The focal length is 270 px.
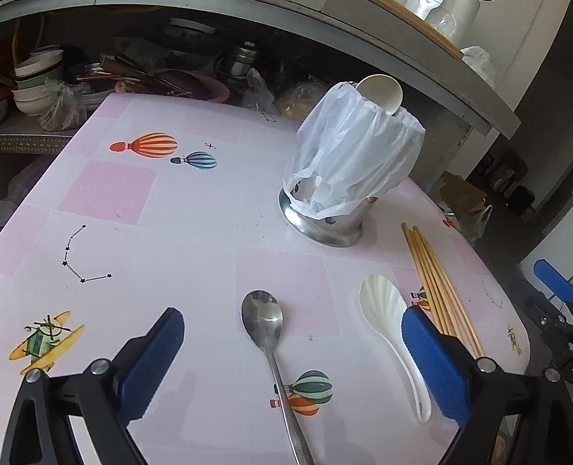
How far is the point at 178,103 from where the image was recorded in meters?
0.420

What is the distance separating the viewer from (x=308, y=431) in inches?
6.38

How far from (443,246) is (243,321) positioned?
386 millimetres

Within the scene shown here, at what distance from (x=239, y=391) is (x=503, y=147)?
5205mm

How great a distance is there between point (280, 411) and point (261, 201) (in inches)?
9.33

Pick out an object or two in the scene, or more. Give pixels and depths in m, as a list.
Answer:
- white ladle (381, 95): 0.272 m
- metal utensil holder (332, 224): 0.312 m
- white plastic bag (354, 153): 0.231 m
- white shell-shaped rice paddle (390, 326): 0.267 m
- steel spoon (275, 366): 0.192 m
- pink table (114, 228): 0.227 m

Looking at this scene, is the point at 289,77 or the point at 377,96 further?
the point at 289,77

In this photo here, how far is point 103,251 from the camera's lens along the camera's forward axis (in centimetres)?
20.6

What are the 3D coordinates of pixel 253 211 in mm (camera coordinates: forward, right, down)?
(315, -38, -24)

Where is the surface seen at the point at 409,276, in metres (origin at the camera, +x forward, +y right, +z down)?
(0.338, 0.165, 0.060)

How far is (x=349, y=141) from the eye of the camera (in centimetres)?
22.7

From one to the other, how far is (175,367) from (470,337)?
35.6 centimetres

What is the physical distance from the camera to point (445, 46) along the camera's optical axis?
0.356 metres

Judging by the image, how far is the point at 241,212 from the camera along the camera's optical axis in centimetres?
30.6

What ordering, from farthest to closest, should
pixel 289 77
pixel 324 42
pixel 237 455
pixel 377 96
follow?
1. pixel 289 77
2. pixel 324 42
3. pixel 377 96
4. pixel 237 455

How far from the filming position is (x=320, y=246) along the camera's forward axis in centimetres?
31.5

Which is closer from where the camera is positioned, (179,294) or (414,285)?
(179,294)

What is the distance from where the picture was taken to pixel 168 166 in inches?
12.43
